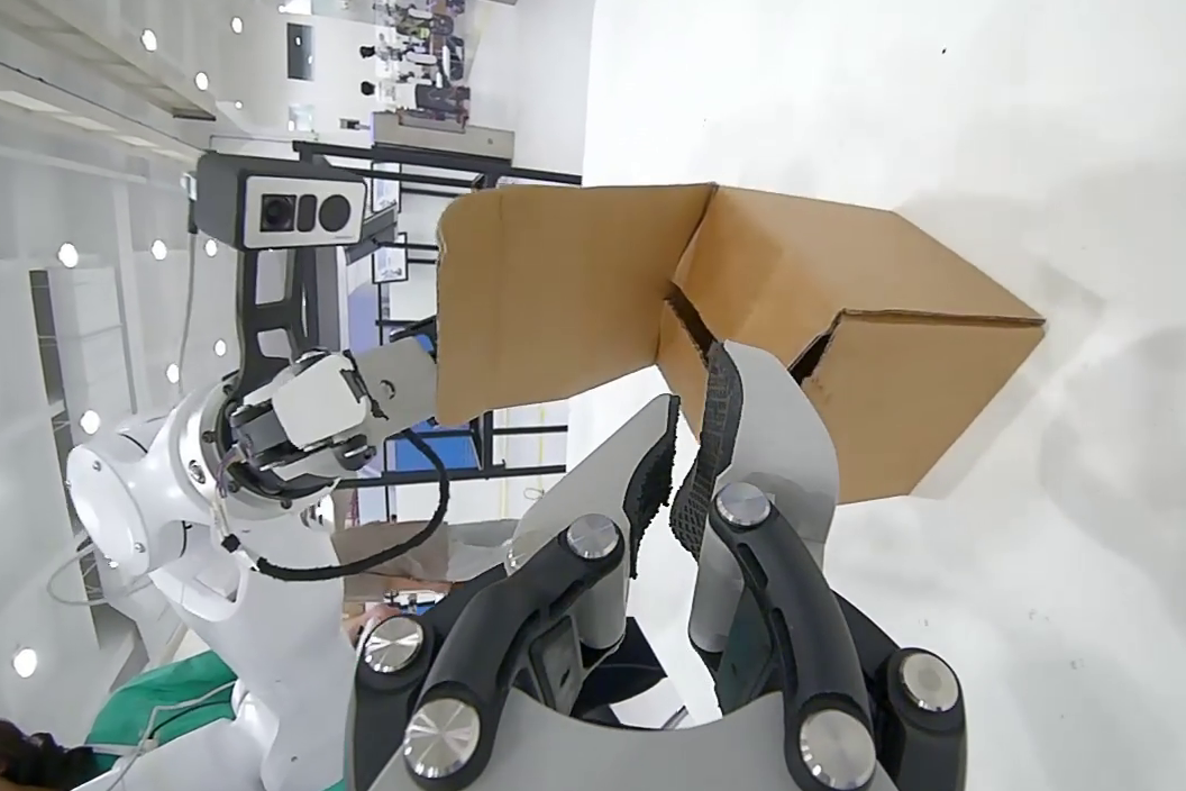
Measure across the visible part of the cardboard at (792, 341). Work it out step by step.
Actual span ~ 18.3 cm
Edge pixels: (439, 270), (1003, 384)
Apparent span = sqrt((1003 - 439)**2 + (384 - 270)**2) = 575 px
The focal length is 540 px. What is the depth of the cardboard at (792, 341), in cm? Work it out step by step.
Depth = focal length * actual span / apparent span = 540 * 18.3 / 575 = 17.2 cm
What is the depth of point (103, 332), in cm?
387.7
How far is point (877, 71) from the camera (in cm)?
22.2
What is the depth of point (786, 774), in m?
0.056
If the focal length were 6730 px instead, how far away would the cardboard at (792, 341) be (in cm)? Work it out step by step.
Depth = focal length * actual span / apparent span = 6730 * 18.3 / 575 = 214.2 cm
